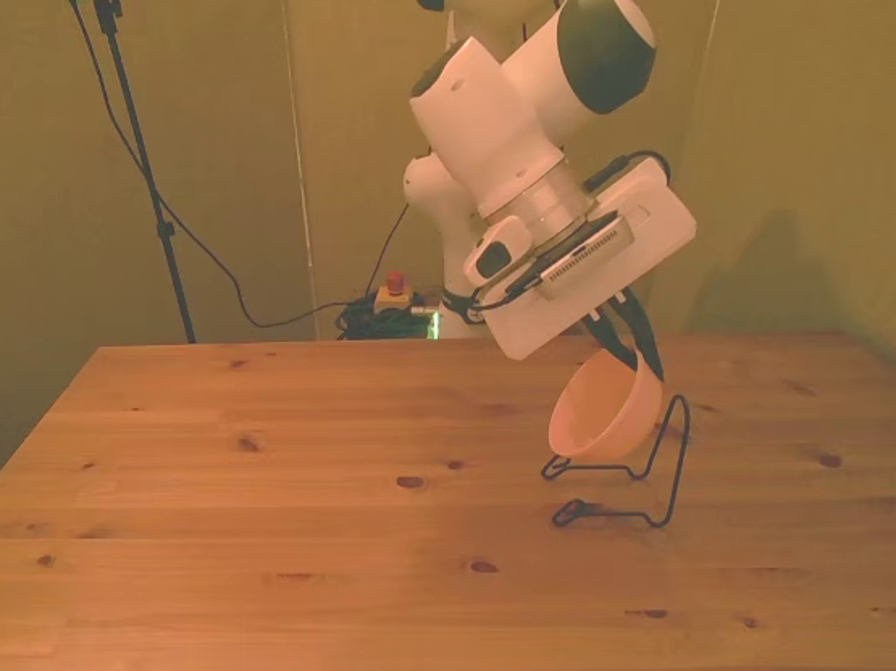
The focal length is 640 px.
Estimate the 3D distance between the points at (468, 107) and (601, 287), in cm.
19.4
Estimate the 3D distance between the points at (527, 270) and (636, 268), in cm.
9.7
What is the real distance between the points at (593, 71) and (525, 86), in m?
0.060
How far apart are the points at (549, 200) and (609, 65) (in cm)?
11.6
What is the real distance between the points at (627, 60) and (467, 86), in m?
0.133
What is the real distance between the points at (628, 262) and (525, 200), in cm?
11.2
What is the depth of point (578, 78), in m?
0.532
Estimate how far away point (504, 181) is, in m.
0.531
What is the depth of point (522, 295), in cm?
57.9
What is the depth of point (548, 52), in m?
0.541
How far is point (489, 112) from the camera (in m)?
0.513
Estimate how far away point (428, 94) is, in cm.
52.5
